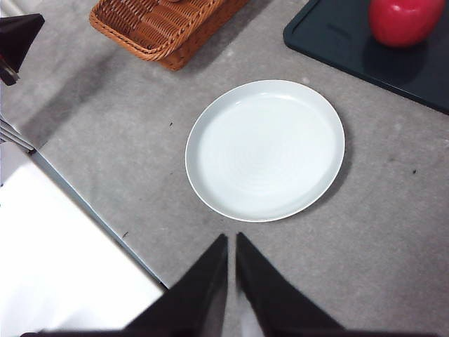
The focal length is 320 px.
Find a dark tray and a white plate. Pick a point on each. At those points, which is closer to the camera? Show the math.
Dark tray: at (330, 31), depth ≈ 42.9 cm
White plate: at (265, 147), depth ≈ 38.1 cm
Comparison: 38.1 < 42.9
Closer: white plate
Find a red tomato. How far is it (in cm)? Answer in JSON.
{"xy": [400, 22], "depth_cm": 34.3}
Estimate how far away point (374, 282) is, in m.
0.295
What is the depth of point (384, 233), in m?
0.310
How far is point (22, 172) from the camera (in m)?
0.472
